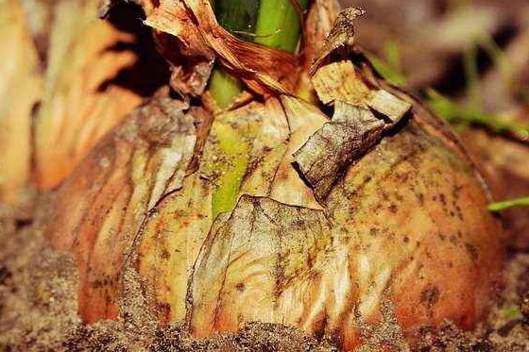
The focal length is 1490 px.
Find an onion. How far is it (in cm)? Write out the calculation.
Pixel: (279, 201)
Opposite edges: (87, 158), (501, 248)
Span in the image = √((501 - 87)² + (248 - 158)²) = 424 px
Physical span ≈ 7.8 cm
Depth = focal length × physical span / span in the image = 1490 × 7.8 / 424 = 27.4 cm
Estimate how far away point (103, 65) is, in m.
0.307
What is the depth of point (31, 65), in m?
0.312
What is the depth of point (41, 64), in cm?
31.2
